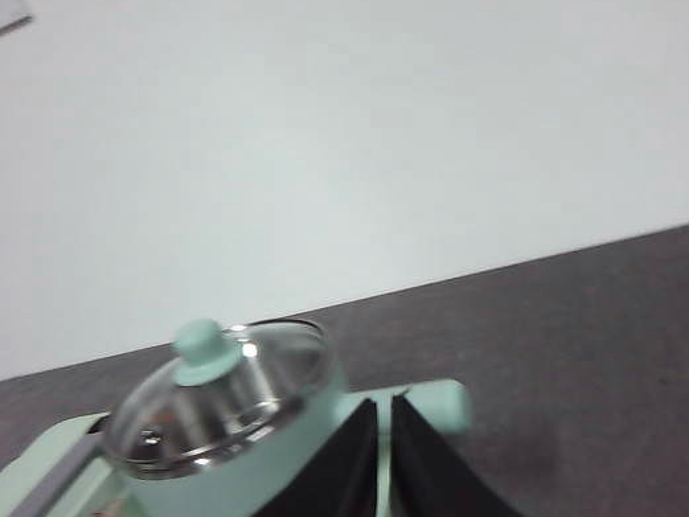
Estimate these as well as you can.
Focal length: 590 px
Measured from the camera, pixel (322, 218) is 0.805m away.
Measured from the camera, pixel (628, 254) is 0.667m away.
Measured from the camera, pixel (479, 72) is 0.691m away.
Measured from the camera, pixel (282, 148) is 0.777m away.
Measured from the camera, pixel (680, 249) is 0.638m away.
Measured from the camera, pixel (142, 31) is 0.756m away.
